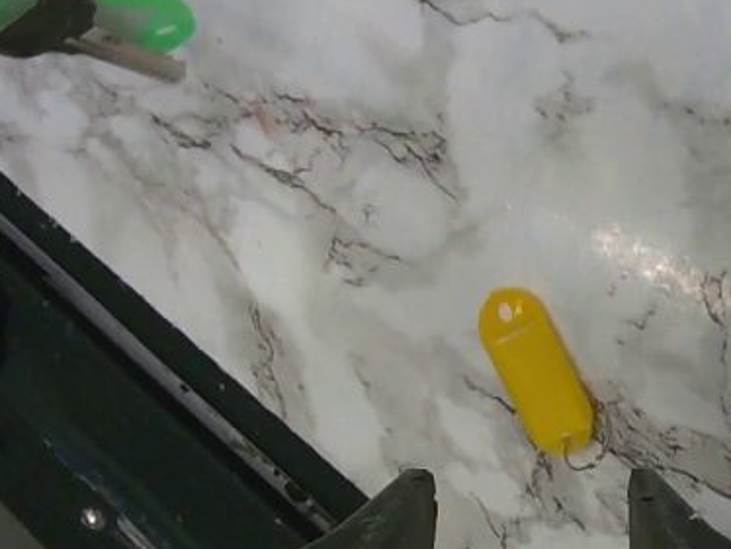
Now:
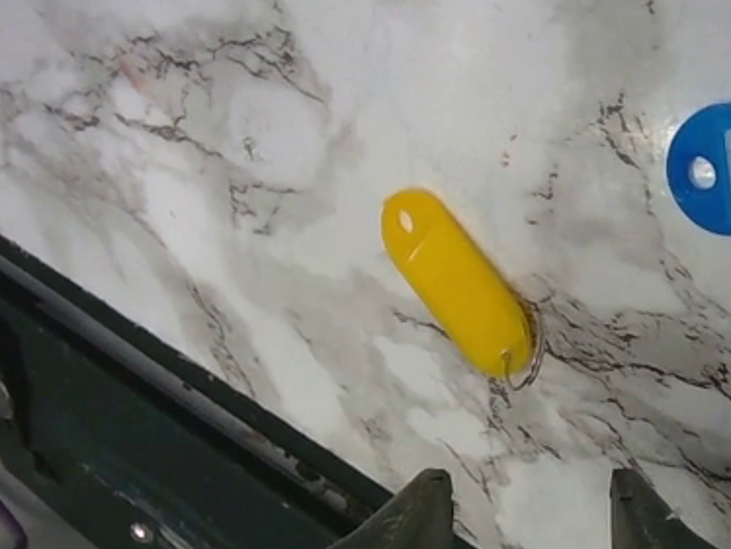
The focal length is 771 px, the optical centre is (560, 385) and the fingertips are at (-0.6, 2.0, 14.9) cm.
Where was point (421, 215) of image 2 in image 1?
[521, 311]
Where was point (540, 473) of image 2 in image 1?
[561, 539]
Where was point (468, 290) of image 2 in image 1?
[547, 379]
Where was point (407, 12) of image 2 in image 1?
[561, 160]
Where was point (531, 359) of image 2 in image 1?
[592, 448]
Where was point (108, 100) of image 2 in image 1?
[229, 133]
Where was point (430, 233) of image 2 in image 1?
[526, 327]
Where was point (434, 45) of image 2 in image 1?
[577, 191]
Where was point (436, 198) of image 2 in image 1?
[540, 302]
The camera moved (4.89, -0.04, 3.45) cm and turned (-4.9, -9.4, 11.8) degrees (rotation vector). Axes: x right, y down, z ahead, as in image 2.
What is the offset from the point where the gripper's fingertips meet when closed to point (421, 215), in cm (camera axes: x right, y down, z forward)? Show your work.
In image 1: (521, 311)
Lens distortion: small
Without the rotation = (521, 311) rotated by (4.9, 9.4, -11.8) degrees = (626, 240)
Parallax in x = 626 − 421 = 205 px
Pixels from centre = 626 − 560 = 66 px
Depth = (focal length × move right − pixels from centre × move ahead) ÷ parallax = (771 × 4.89 − 66 × 3.45) ÷ 205 = (3770.19 − 227.7) ÷ 205 = 3542.49 ÷ 205 = 17.3 cm
Right of the camera = (x − centre x) × depth ÷ focal length = (421 − 560) × 17.3 ÷ 771 = -3.1 cm
Down from the camera = (y − centre y) × depth ÷ focal length = (215 − 385) × 17.3 ÷ 771 = -3.8 cm
From the fingertips = (right, down, depth) − fingertips = (-3.1, -3.8, 17.3) − (-0.6, 2.0, 14.9) = (-2.5, -5.8, 2.4) cm
Between the fingers? no
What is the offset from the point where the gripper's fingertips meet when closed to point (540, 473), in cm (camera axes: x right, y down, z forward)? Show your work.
In image 1: (561, 539)
Lens distortion: small
Without the rotation = (561, 539) rotated by (4.9, 9.4, -11.8) degrees = (712, 457)
Parallax in x = 712 − 540 = 172 px
Pixels from centre = 712 − 560 = 152 px
Depth = (focal length × move right − pixels from centre × move ahead) ÷ parallax = (771 × 4.89 − 152 × 3.45) ÷ 172 = (3770.19 − 524.4) ÷ 172 = 3245.79 ÷ 172 = 18.9 cm
Right of the camera = (x − centre x) × depth ÷ focal length = (540 − 560) × 18.9 ÷ 771 = -0.5 cm
Down from the camera = (y − centre y) × depth ÷ focal length = (473 − 385) × 18.9 ÷ 771 = 2.2 cm
From the fingertips = (right, down, depth) − fingertips = (-0.5, 2.2, 18.9) − (-0.6, 2.0, 14.9) = (0.1, 0.2, 4.0) cm
Between the fingers? no
